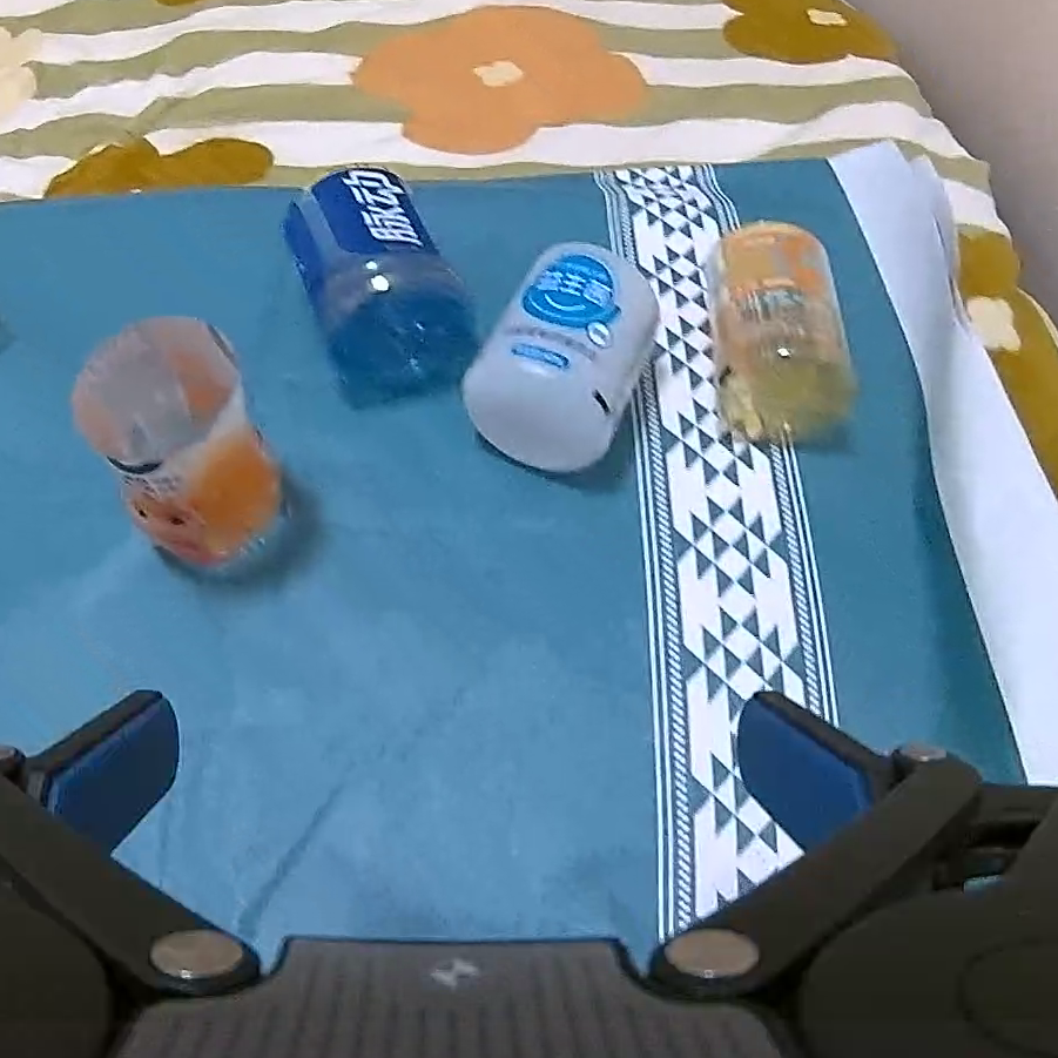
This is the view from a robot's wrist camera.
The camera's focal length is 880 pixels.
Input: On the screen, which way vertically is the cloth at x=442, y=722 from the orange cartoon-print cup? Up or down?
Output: Down
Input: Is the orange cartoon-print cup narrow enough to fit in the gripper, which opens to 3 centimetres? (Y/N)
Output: N
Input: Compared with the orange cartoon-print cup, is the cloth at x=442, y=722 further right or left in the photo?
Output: Right
